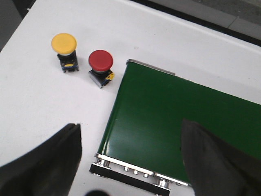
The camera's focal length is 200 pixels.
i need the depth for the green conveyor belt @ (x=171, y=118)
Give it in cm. approx. 30.2 cm
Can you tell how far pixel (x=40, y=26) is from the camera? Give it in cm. approx. 40.9 cm
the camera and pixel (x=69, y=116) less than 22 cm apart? nope
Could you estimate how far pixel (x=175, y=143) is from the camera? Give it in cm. approx. 28.9 cm
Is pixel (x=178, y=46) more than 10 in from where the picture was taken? yep
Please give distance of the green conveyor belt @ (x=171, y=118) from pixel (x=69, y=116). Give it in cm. approx. 17.5 cm
